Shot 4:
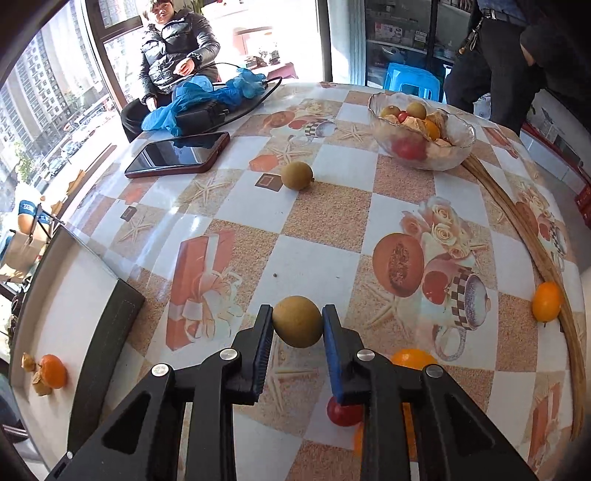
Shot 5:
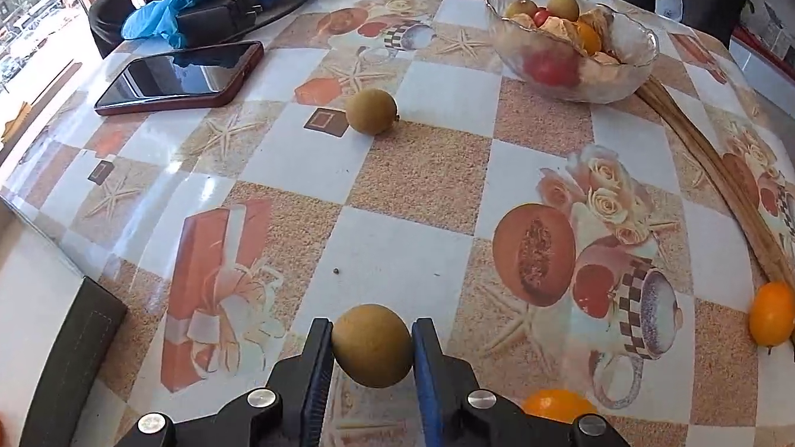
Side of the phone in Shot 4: left.
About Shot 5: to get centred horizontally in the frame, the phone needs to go right.
